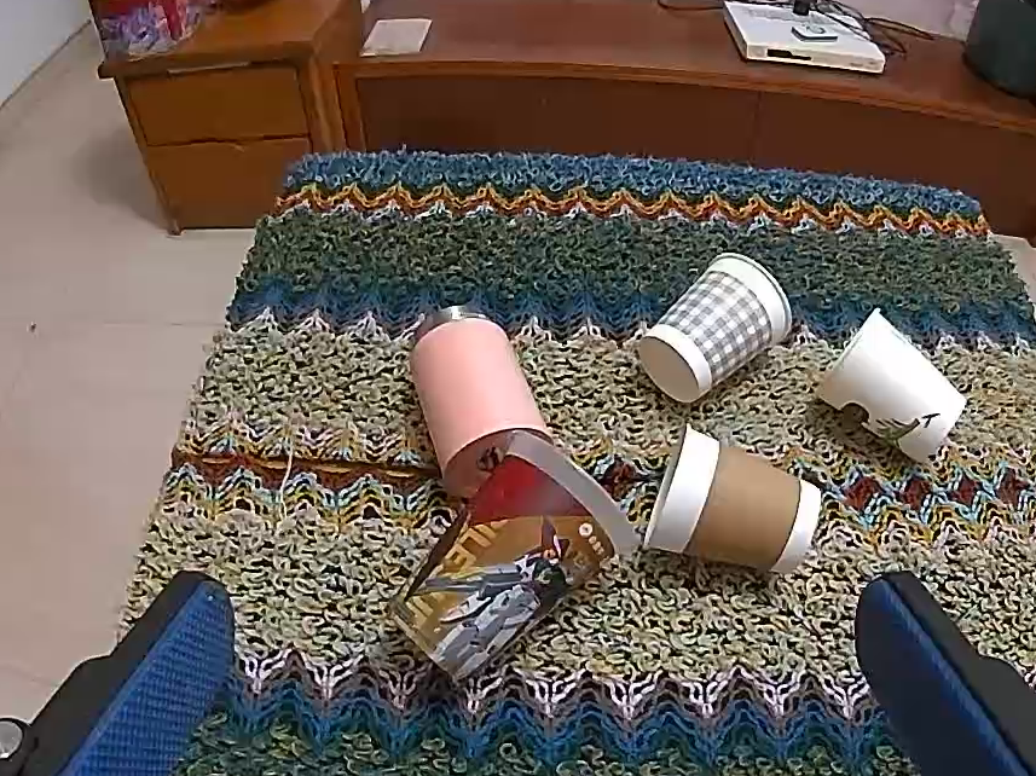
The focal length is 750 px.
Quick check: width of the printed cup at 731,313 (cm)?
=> It's about 5.9 centimeters across.
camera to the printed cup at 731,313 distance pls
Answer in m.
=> About 0.454 meters from the camera.
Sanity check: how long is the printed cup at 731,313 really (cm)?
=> I make the printed cup at 731,313 about 10.4 centimeters.
